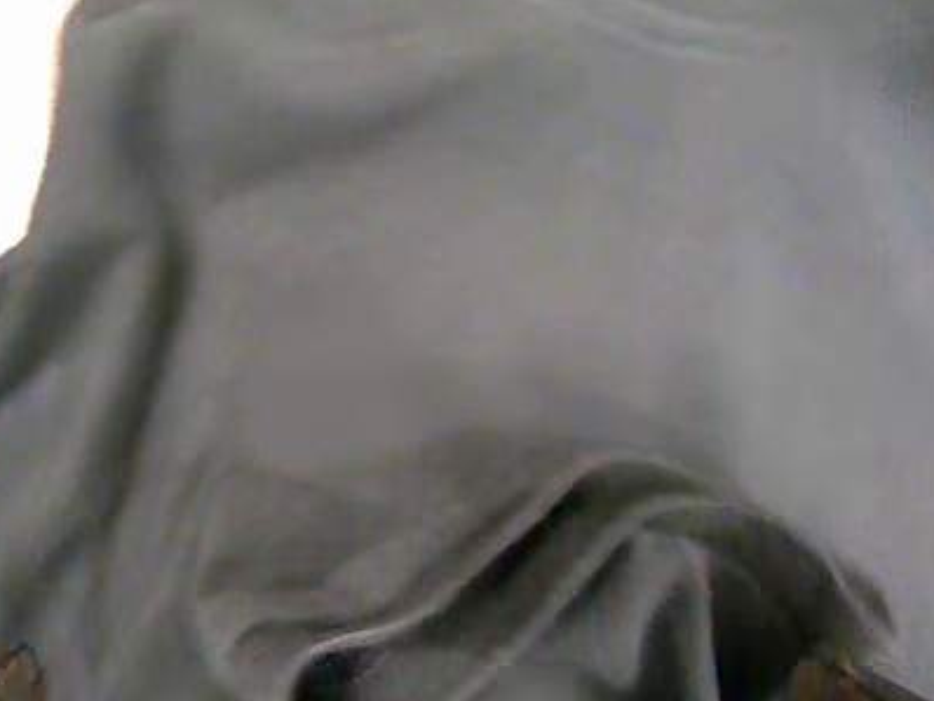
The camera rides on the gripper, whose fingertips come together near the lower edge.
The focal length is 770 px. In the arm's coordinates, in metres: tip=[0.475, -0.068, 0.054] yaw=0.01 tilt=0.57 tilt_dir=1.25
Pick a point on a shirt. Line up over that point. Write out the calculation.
Shirt: at (493, 601)
Going straight down, the gripper lands at: (360, 604)
Offset right in the image ≈ 0.027 m
Offset up in the image ≈ 0.000 m
Image right, in the arm's axes = (cos(yaw), sin(yaw)) = (cos(0.01), sin(0.01)) = (1.000, 0.010)
Image up, in the arm's axes = (-sin(yaw), cos(yaw)) = (-0.010, 1.000)
Move = offset right * image right + offset up * image up = 0.027 * (1.000, 0.010) + 0.000 * (-0.010, 1.000) = (0.027, 0.000) m
Goal = tip + move = (0.475, -0.068) + (0.027, 0.000) = (0.502, -0.068) m
Distance to move = sqrt(0.027^2 + 0.000^2) = 0.027 m
Lined up before the move (within 0.02 m)? 0.027 >= 0.02, so no
